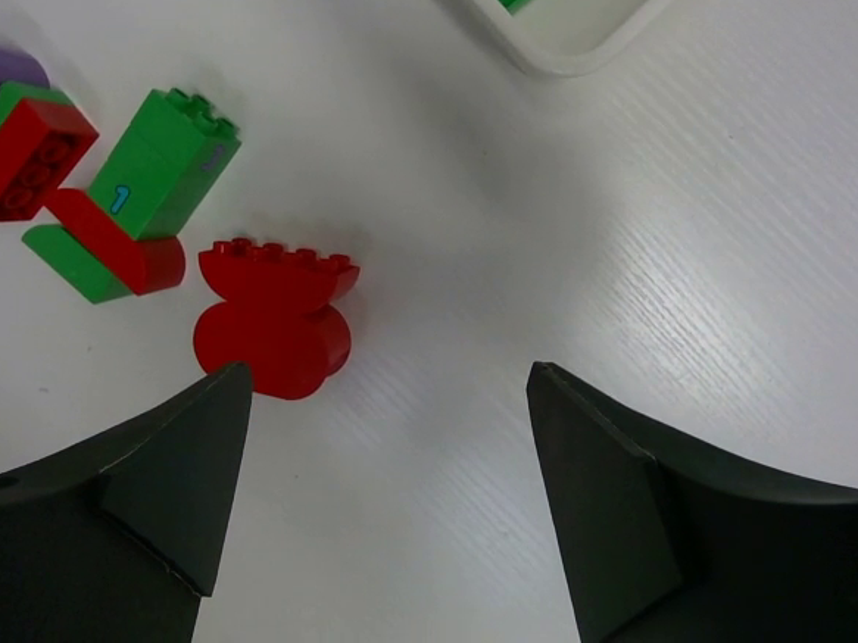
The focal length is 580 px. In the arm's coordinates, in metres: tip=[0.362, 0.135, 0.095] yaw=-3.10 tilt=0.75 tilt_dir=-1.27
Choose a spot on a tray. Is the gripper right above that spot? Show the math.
Tray: at (601, 13)
Spot straight below the gripper: (448, 313)
Error right in the image ≈ 0.059 m
Error up in the image ≈ 0.120 m
Image right, in the arm's axes = (cos(yaw), sin(yaw)) = (cos(-3.10), sin(-3.10)) = (-0.999, -0.042)
Image up, in the arm's axes = (-sin(yaw), cos(yaw)) = (0.042, -0.999)
Move = error right * image right + error up * image up = 0.059 * (-0.999, -0.042) + 0.120 * (0.042, -0.999) = (-0.054, -0.122) m
Goal = tip + move = (0.362, 0.135) + (-0.054, -0.122) = (0.308, 0.013) m
Distance to move = sqrt((-0.054)^2 + (-0.122)^2) = 0.133 m
Lined up (within 0.02 m)? 0.133 >= 0.02, so no
